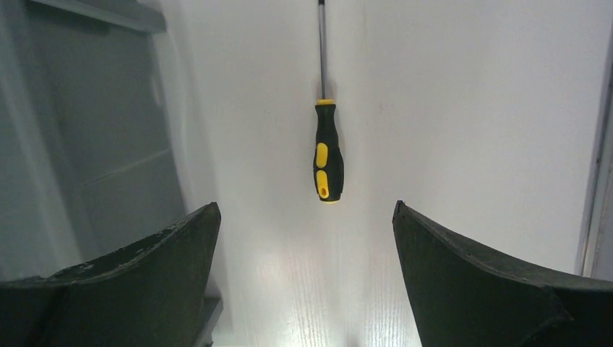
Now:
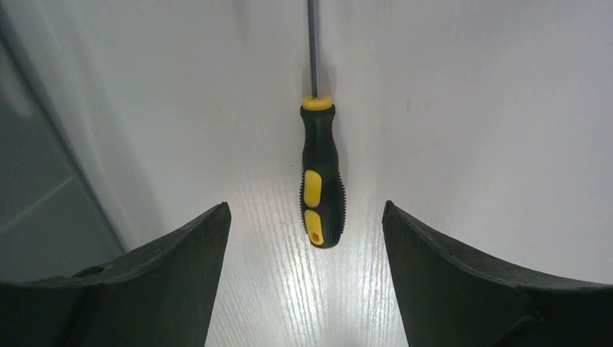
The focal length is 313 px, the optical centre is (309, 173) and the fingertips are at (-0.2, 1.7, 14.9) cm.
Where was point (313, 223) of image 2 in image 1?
[322, 180]
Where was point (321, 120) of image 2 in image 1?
[327, 110]
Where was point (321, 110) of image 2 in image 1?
[327, 104]
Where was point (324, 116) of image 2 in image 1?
[330, 107]
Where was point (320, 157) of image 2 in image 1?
[327, 133]
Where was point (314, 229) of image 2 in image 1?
[323, 185]
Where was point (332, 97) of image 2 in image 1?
[334, 101]
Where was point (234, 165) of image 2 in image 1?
[270, 149]
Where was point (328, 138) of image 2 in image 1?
[332, 123]
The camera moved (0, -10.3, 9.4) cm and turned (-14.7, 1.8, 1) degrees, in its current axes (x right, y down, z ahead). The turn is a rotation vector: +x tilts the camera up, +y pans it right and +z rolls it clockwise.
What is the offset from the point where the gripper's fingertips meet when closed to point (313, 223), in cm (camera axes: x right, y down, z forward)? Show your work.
In image 1: (322, 180)
Lens distortion: small
Without the rotation = (322, 180) rotated by (14.7, -1.8, -1) degrees = (312, 98)
Disparity in y = 98 - 223 = -125 px
Pixels from centre = 98 - 173 = -75 px
Depth = (focal length · move down - pixels from centre · move ahead) / disparity = (313 · (-10.3) - (-75) · 9.4) / (-125) = (-3223.9 - (-705)) / (-125) = -2518.9 / (-125) = 20.2 cm
Right of the camera = (x - centre x) · depth / focal length = (313 - 309) · 20.2 / 313 = 0.3 cm
Down from the camera = (y - centre y) · depth / focal length = (223 - 173) · 20.2 / 313 = 3.2 cm
Offset = (right, down, depth) - fingertips = (0.3, 3.2, 20.2) - (-0.2, 1.7, 14.9) = (0.5, 1.5, 5.3) cm
If I closed now, would that point be between the fingertips? no
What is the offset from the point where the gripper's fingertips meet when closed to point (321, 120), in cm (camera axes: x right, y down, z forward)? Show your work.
In image 1: (327, 110)
Lens distortion: small
Without the rotation = (327, 110) rotated by (14.7, -1.8, -1) degrees = (316, 20)
Disparity in y = 20 - 120 = -100 px
Pixels from centre = 20 - 173 = -153 px
Depth = (focal length · move down - pixels from centre · move ahead) / disparity = (313 · (-10.3) - (-153) · 9.4) / (-100) = (-3223.9 - (-1438.2)) / (-100) = -1785.7 / (-100) = 17.9 cm
Right of the camera = (x - centre x) · depth / focal length = (321 - 309) · 17.9 / 313 = 0.7 cm
Down from the camera = (y - centre y) · depth / focal length = (120 - 173) · 17.9 / 313 = -3.0 cm
Offset = (right, down, depth) - fingertips = (0.7, -3.0, 17.9) - (-0.2, 1.7, 14.9) = (0.9, -4.7, 3.0) cm
If I closed now, would that point be between the fingertips? no
